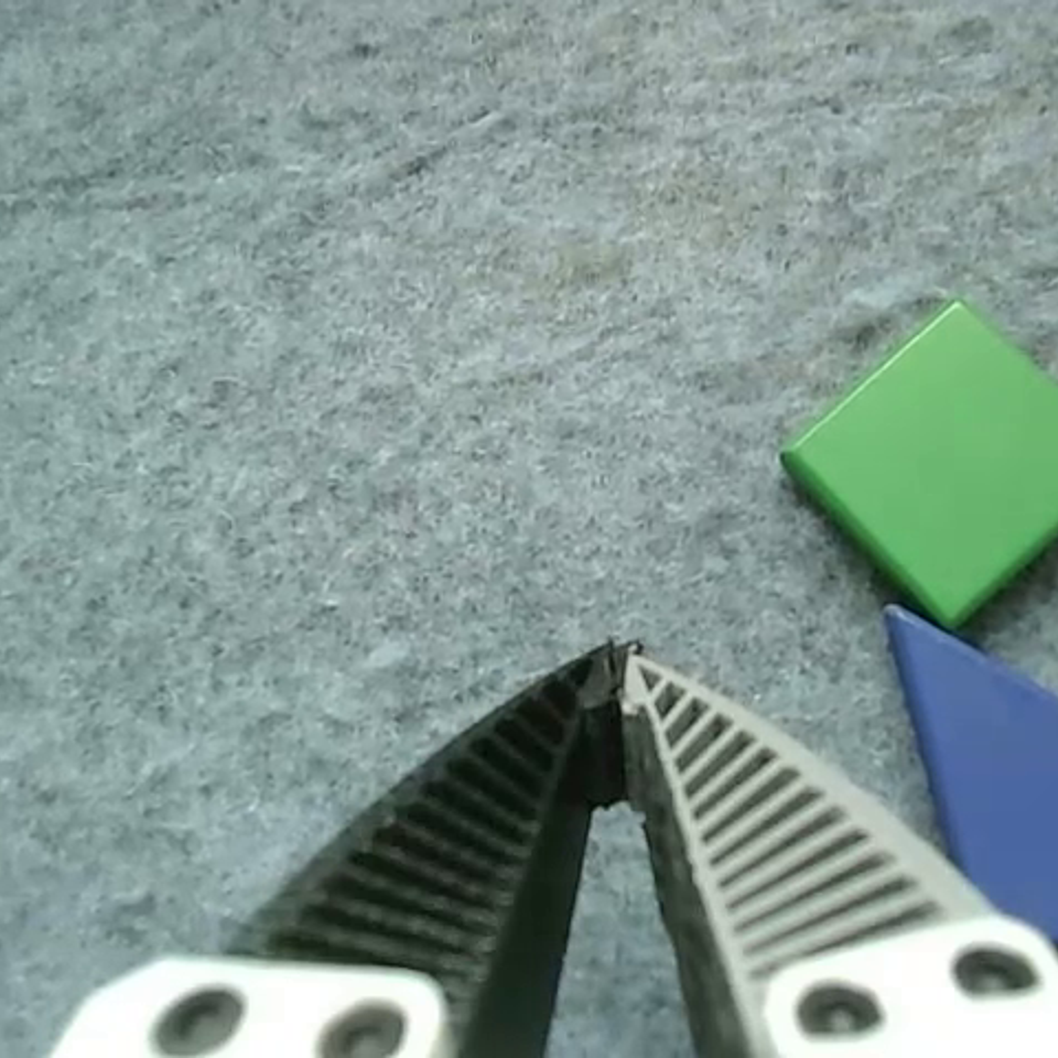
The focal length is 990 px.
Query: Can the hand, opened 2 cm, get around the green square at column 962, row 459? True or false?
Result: false
